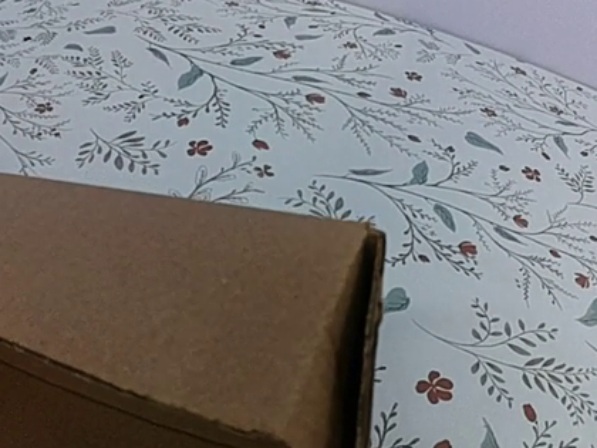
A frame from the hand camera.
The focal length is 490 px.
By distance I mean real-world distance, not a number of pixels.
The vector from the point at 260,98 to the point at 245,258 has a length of 11.3 in.
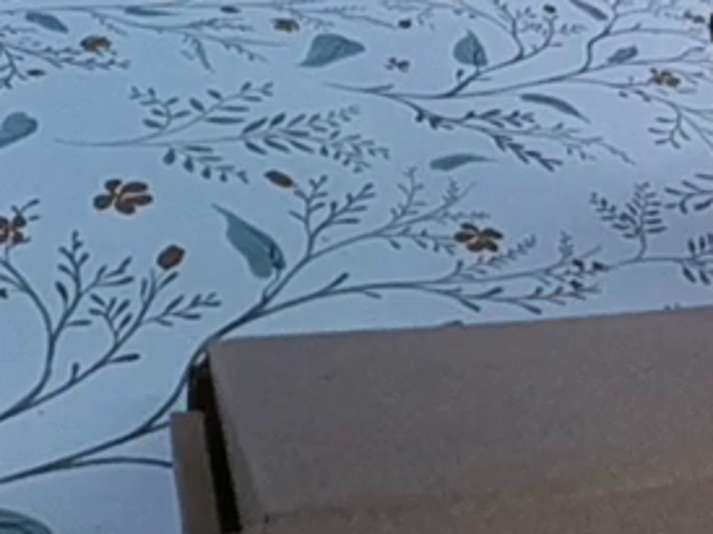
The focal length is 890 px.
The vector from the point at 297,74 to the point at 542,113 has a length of 3.6 in.
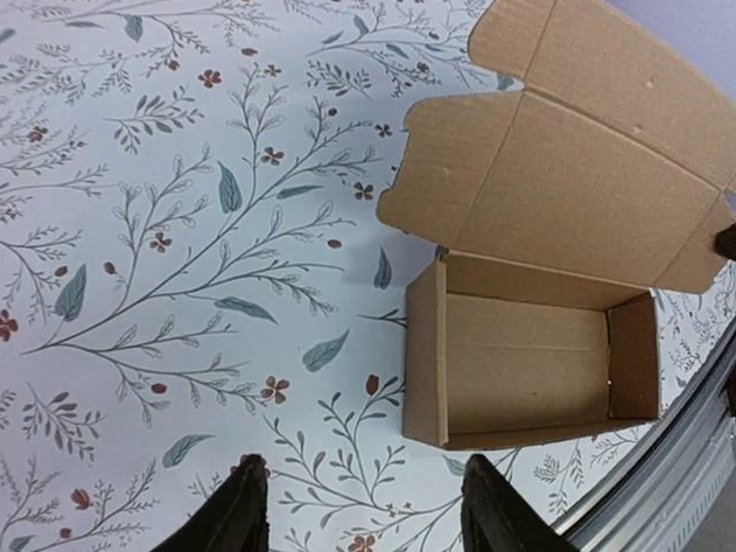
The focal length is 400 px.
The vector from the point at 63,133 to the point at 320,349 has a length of 8.6 in.
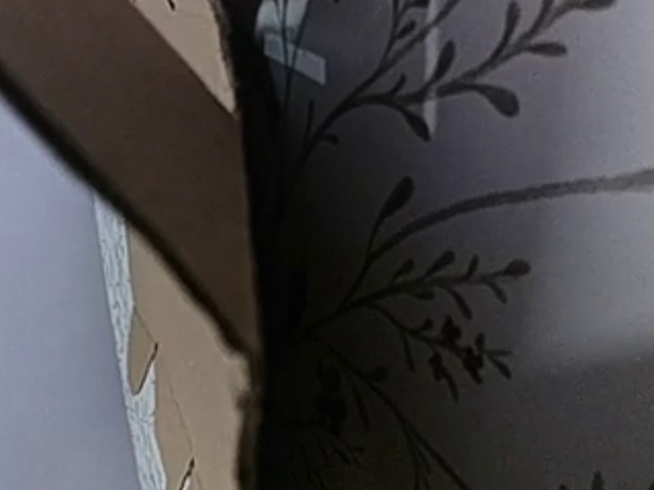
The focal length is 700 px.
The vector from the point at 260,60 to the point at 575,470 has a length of 4.1 in.
